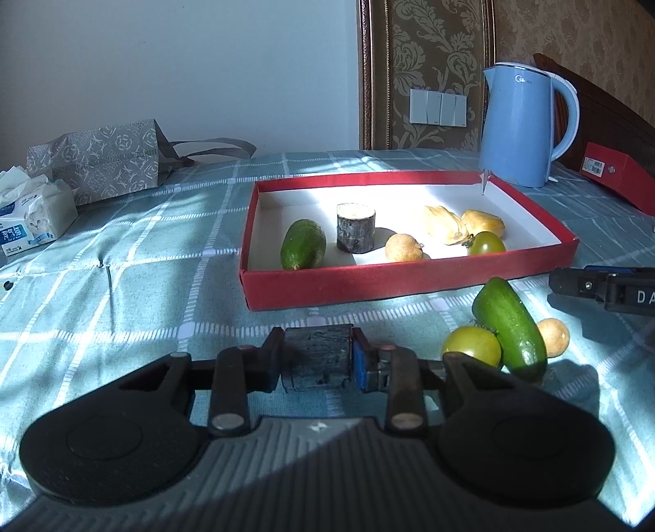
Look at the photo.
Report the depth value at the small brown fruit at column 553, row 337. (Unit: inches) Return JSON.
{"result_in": 5.5}
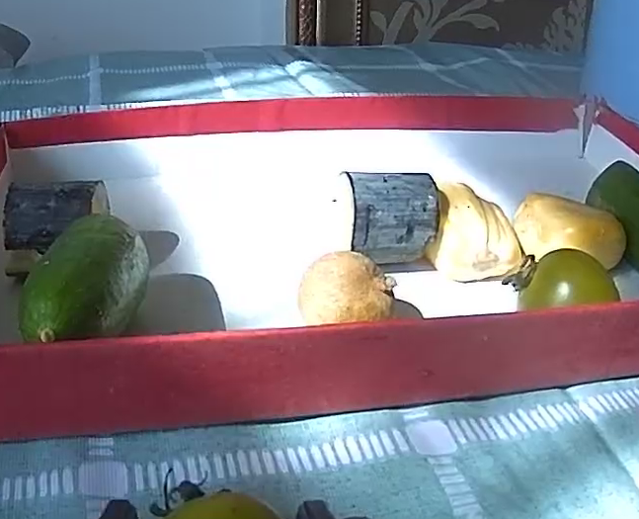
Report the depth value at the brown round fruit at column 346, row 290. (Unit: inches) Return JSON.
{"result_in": 8.6}
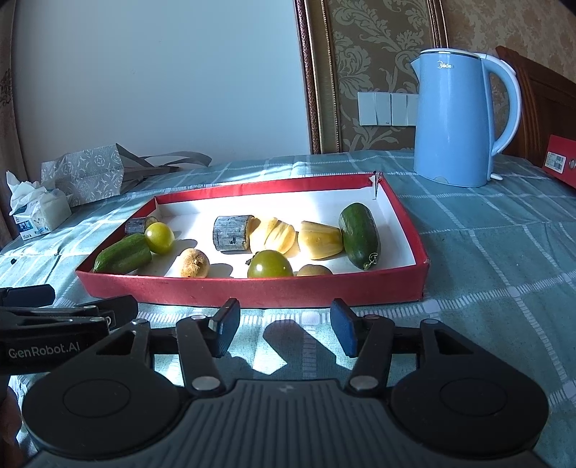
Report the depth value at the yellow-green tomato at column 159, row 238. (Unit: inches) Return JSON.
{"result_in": 10.1}
